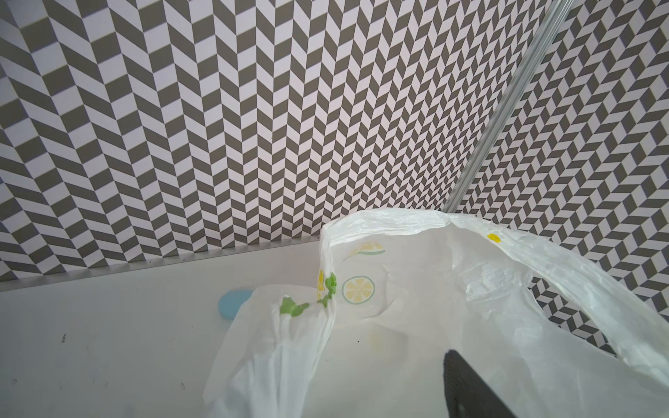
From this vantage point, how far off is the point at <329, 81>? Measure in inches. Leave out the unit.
16
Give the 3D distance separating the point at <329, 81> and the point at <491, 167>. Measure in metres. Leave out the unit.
0.55
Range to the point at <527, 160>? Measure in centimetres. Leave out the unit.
62
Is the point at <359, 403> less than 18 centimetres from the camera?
no
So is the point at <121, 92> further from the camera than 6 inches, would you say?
yes
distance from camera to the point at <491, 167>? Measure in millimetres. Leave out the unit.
700
